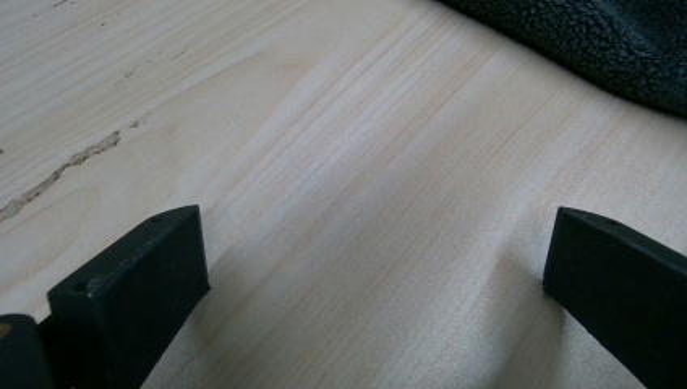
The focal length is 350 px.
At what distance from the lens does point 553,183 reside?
4.47 inches

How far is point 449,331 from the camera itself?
9.4cm

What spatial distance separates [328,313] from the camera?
0.314 ft

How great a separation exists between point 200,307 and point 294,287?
0.03m

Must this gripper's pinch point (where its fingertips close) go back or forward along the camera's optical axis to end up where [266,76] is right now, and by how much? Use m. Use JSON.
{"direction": "forward", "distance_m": 0.019}

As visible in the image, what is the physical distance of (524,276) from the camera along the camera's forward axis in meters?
0.10

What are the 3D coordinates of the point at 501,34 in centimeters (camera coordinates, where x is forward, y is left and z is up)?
(14.4, -6.5, 6.6)

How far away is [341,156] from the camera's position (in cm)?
11.8

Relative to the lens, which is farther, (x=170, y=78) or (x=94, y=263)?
(x=170, y=78)

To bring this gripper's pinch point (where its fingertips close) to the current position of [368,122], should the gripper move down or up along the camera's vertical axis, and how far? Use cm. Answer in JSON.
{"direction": "up", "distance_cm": 3.3}

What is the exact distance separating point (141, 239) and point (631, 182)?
5.58 inches

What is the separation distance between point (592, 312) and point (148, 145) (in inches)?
5.27

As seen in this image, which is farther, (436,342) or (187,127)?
(187,127)

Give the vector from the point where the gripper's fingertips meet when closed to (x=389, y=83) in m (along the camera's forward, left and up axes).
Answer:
(0.018, -0.008, 0.049)

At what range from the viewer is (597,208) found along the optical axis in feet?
0.36

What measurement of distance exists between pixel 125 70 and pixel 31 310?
8.8 centimetres

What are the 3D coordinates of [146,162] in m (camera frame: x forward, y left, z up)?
(0.116, 0.065, 0.011)

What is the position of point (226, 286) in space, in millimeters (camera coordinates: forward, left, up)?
(99, 33, -26)

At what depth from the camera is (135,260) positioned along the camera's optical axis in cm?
6.2

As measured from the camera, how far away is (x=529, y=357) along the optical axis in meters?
0.09

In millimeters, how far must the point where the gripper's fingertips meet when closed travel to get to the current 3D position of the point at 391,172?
16

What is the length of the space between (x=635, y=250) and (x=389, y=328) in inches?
2.25

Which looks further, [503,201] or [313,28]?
[313,28]

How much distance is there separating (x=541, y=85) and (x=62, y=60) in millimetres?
185

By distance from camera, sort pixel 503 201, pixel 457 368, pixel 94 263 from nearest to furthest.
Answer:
pixel 94 263, pixel 457 368, pixel 503 201

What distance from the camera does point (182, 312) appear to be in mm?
76

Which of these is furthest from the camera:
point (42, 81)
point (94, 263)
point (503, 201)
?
point (42, 81)
